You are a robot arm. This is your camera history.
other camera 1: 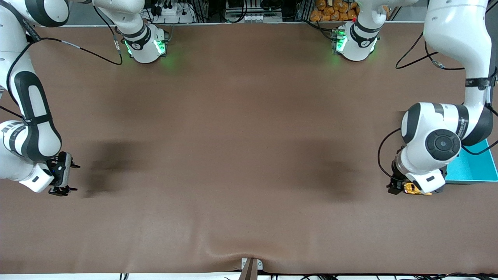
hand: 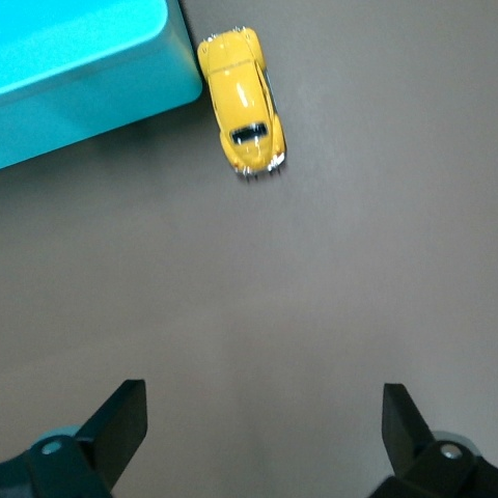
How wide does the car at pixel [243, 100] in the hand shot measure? 0.043 meters
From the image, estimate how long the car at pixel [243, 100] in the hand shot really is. 0.106 meters
